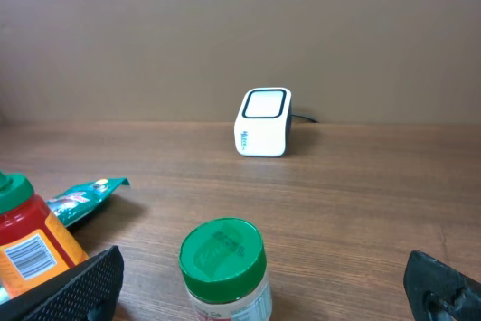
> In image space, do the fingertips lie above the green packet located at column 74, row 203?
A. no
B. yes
A
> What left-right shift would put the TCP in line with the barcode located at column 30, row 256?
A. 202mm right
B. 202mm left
B
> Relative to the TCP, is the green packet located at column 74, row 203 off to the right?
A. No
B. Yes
A
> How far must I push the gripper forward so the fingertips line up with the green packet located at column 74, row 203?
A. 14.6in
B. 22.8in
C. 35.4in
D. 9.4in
D
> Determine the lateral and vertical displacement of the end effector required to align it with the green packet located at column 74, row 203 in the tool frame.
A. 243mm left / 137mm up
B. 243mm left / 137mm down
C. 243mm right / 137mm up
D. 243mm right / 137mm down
B
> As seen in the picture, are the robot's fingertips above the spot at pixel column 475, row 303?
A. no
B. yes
B
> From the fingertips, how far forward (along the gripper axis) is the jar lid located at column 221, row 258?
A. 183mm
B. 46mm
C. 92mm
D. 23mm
C
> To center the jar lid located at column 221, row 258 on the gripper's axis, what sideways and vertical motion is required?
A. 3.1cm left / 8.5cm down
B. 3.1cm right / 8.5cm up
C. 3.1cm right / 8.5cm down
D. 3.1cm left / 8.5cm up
A
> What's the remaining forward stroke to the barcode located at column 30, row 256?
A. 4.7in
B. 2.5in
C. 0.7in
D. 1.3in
A
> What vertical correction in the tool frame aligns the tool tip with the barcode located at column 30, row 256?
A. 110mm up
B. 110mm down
B
